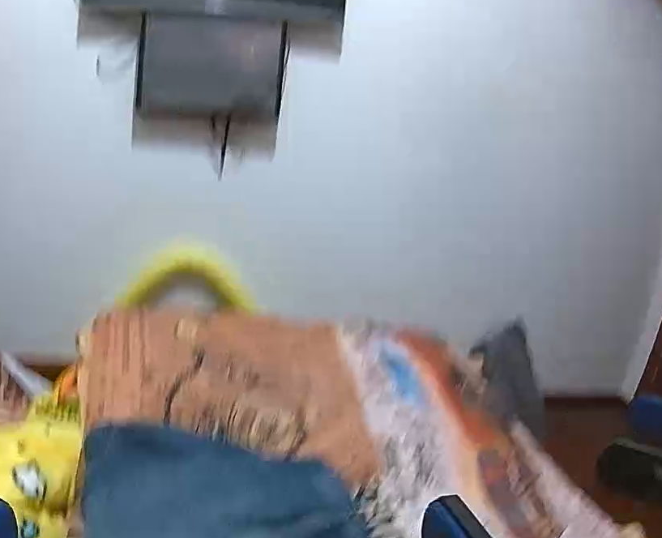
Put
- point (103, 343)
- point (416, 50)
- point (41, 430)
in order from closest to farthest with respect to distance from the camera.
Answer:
point (41, 430) → point (103, 343) → point (416, 50)

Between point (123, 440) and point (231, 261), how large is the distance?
1.131 metres

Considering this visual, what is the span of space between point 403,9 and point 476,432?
1267mm

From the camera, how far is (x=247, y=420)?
2.150 ft

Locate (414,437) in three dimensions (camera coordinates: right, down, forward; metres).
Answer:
(0.124, 0.229, 0.669)

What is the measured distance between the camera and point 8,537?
8.5 centimetres

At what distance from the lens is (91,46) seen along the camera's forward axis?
1.228 meters

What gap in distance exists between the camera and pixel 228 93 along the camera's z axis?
1.302 meters

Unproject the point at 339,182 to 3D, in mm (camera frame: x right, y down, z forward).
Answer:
(31, -268, 1537)

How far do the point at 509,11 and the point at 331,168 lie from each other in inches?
35.28

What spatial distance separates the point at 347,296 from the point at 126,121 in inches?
34.77

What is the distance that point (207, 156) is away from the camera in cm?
141.0

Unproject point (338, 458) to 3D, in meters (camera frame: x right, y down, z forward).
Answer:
(0.015, 0.247, 0.627)

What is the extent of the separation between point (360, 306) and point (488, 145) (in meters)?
0.719

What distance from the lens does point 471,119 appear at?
5.207 ft

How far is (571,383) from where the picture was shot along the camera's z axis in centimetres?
207.3

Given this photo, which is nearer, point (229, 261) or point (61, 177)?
point (61, 177)

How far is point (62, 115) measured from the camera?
1.257 metres

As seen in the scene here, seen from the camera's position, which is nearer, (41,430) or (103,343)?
(41,430)

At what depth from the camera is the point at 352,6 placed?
4.565ft

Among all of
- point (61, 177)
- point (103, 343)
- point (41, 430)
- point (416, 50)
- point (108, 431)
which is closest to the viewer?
point (108, 431)

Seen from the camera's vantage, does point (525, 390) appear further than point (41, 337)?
Yes

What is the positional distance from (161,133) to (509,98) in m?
1.153
